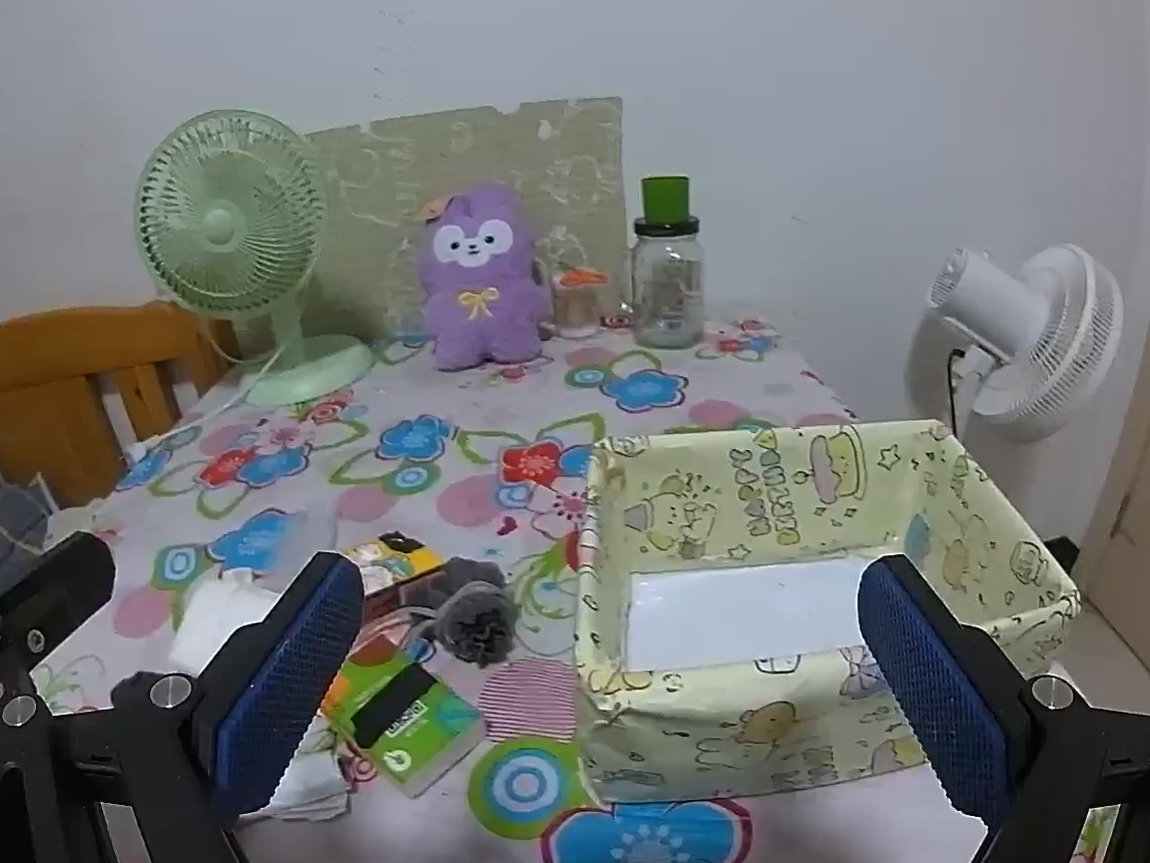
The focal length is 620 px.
**If a scanner bar swept this photo starting at its right side, which would it pass over later, the purple plush toy at pixel (489, 303) or the white fan at pixel (1045, 330)?
A. the white fan
B. the purple plush toy**
B

**To guide a person at the camera from the purple plush toy at pixel (489, 303) to the green fan at pixel (232, 194), do I say go left or right?
A. right
B. left**
B

**If the goal is to get the white fan at pixel (1045, 330) farther from the photo's vertical midline, should I tap its right or left side?
A. left
B. right**
A

**Hit the green fan at pixel (232, 194) sideways toward the farthest side edge of the frame. Which way is that, right or left?
A. left
B. right**
B

